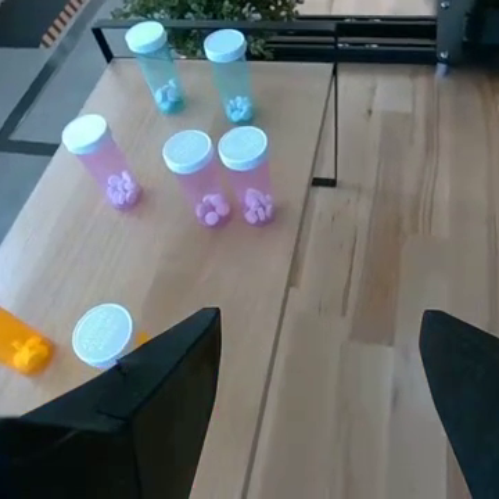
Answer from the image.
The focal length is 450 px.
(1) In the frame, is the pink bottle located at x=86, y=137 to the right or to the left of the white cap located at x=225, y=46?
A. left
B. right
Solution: A. left
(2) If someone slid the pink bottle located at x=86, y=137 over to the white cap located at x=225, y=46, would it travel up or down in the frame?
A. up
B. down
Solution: A. up
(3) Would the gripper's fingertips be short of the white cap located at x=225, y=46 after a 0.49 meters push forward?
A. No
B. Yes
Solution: A. No
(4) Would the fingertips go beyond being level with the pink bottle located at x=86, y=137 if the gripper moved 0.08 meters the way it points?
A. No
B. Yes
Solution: A. No
